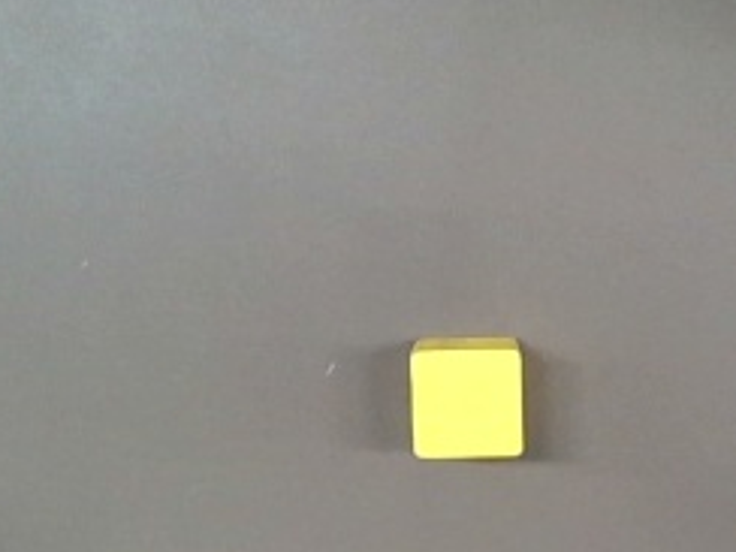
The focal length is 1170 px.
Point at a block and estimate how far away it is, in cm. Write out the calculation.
Position in the image: (466, 396)
Opposite edges: (469, 339), (469, 460)
Span in pixels = 460 - 339 = 121 px
Actual span ≈ 5.5 cm
Depth = focal length · actual span / span in pixels = 1170 · 5.5 / 121 = 53.2 cm
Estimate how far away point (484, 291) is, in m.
0.570
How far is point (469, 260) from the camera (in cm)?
56.8
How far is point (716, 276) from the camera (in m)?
0.567
